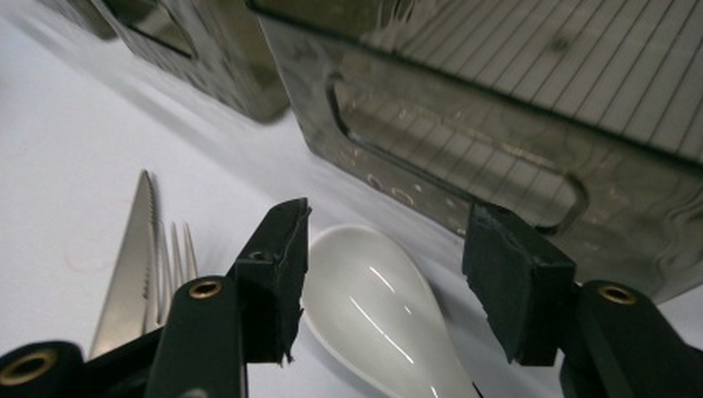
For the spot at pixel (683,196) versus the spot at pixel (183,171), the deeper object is the spot at pixel (183,171).
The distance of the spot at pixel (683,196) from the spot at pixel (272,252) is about 8 centimeters.
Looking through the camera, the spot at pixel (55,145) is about 21 centimeters away.
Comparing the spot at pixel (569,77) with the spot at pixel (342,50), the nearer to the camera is the spot at pixel (342,50).
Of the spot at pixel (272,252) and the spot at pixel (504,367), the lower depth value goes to the spot at pixel (272,252).
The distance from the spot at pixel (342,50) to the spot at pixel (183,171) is 12 centimeters.
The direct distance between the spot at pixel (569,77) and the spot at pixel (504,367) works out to 14 centimeters.
